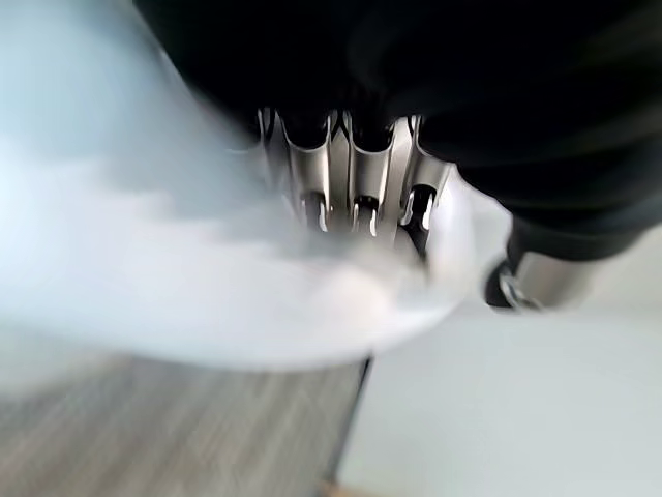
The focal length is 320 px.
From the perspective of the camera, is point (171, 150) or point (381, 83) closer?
point (381, 83)

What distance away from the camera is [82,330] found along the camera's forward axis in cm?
12.2

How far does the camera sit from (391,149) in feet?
0.367

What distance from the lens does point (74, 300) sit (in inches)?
4.72

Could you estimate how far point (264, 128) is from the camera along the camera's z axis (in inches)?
4.48

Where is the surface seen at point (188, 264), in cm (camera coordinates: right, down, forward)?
(-6.3, -0.1, 13.6)

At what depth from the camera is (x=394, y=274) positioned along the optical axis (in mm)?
182

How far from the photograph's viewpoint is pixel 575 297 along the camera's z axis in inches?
5.08

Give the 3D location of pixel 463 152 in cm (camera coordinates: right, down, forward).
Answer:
(2.8, -2.5, 7.2)

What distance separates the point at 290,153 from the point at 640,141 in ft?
0.290

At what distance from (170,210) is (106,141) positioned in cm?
3.1

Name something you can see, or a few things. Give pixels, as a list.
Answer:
- white cloth [207, 289]

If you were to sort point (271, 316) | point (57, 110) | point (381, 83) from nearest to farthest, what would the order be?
1. point (381, 83)
2. point (57, 110)
3. point (271, 316)

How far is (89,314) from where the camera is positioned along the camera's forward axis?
0.402 ft

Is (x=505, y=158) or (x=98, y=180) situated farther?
(x=98, y=180)

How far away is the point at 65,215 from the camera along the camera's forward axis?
0.377 ft

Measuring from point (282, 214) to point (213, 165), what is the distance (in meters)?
0.035

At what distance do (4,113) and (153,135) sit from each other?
4.2cm
